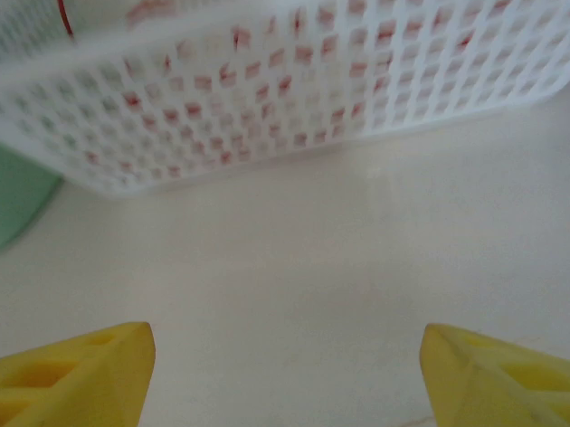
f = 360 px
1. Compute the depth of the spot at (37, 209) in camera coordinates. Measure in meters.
Roughly 0.234 meters.
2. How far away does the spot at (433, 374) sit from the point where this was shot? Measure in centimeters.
Depth: 8.7 centimeters.
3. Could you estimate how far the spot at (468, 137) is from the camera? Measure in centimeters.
That's 19.0 centimeters.
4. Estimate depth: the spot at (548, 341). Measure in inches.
4.9 inches from the camera.
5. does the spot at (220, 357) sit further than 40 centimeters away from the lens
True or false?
False.
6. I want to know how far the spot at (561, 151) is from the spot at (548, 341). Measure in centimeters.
Approximately 9.7 centimeters.
